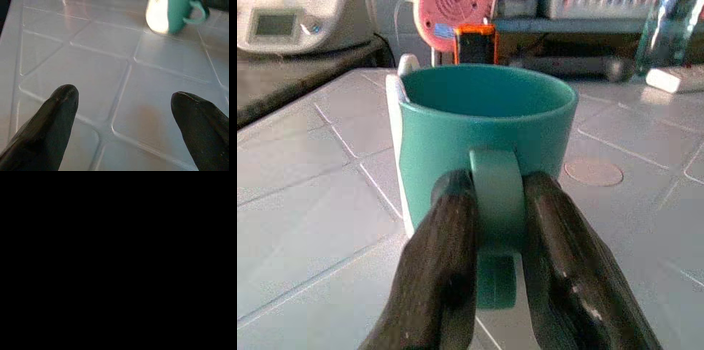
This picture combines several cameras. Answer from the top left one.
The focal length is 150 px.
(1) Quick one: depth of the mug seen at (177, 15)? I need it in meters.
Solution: ~0.226 meters
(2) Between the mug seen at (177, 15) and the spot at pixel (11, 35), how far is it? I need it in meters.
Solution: ~0.265 meters
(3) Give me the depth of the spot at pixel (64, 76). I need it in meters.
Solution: ~0.161 meters
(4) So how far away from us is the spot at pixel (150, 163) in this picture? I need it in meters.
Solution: ~0.098 meters
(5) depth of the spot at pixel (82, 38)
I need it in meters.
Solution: ~0.232 meters
